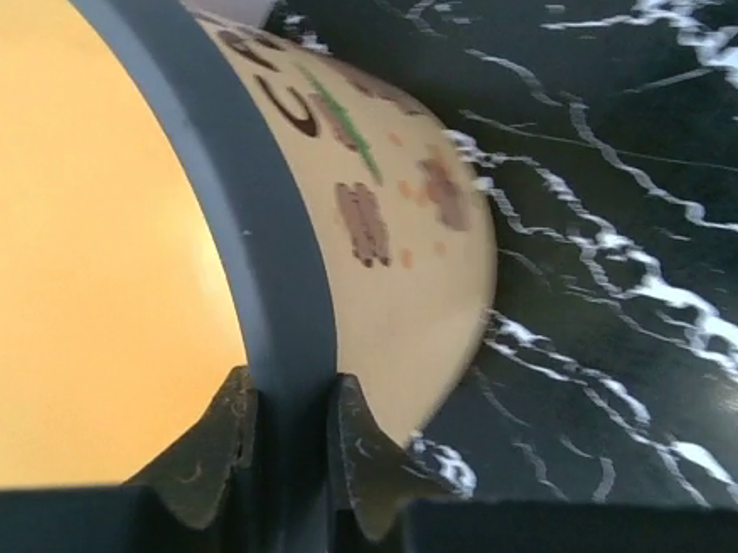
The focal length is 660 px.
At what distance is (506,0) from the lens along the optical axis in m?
0.33

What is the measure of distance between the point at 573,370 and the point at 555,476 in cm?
5.9

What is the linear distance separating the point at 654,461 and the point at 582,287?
3.55 inches

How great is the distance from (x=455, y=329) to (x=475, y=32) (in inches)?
6.29

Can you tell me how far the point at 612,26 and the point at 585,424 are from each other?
7.47 inches

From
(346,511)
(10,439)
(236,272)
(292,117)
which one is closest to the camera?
(346,511)

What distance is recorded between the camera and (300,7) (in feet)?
1.29

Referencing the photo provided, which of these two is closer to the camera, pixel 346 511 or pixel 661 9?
pixel 346 511

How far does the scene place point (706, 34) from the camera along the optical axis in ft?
0.96

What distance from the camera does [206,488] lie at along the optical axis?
7.9 cm

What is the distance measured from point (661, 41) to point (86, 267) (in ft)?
0.88

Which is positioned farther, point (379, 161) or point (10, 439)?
point (10, 439)

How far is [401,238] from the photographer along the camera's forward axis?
214 millimetres

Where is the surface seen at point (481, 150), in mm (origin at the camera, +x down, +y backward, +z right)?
(-65, -348, 57)

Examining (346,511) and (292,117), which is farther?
(292,117)

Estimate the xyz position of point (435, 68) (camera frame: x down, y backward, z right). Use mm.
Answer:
(-110, -356, 34)

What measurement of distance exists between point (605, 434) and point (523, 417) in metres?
0.04

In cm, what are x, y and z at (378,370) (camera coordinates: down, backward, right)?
(2.8, -19.8, 0.3)

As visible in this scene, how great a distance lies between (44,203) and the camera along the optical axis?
26.5cm

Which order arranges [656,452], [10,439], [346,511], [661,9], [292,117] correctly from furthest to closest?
[656,452]
[661,9]
[10,439]
[292,117]
[346,511]

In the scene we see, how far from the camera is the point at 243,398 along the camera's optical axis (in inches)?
4.64

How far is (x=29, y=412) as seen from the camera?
263 mm

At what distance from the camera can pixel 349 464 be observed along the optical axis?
9.0cm
